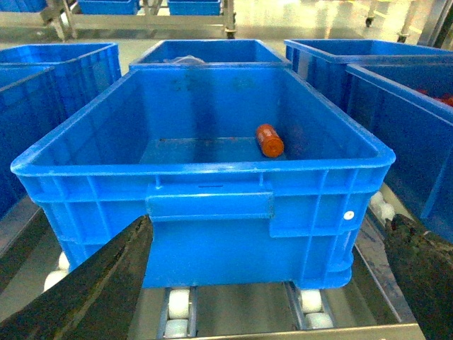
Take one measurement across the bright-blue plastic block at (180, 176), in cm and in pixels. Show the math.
True span ≈ 29.5 cm
Edges: (17, 175), (382, 178)
Span in pixels = sqrt((382 - 17)^2 + (178 - 175)^2) = 365 px
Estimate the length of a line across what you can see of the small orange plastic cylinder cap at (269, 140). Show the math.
True span ≈ 4.0 cm
Edges: (260, 145), (278, 136)
Span in pixels = sqrt((278 - 260)^2 + (145 - 136)^2) = 20 px
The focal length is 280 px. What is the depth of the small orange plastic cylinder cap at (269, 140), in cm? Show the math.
Distance from the camera = focal length * true span / span in pixels = 280 * 4.0 / 20 = 56.0 cm
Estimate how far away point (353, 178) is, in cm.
22.9
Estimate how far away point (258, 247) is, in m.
0.273
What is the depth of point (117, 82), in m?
0.479
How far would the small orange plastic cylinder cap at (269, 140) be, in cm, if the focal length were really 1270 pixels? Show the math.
Distance from the camera = focal length * true span / span in pixels = 1270 * 4.0 / 20 = 254.0 cm
